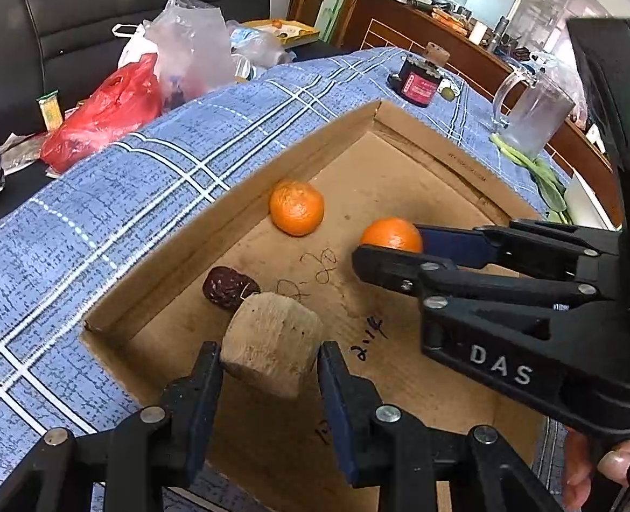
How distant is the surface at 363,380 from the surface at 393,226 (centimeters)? 8.8 centimeters
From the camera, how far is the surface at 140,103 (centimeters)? 50.0 centimeters
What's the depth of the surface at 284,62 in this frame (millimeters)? 872 millimeters
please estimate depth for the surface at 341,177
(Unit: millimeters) 245 millimeters
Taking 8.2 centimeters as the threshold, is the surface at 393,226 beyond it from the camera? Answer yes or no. yes
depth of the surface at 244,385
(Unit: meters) 0.136 meters
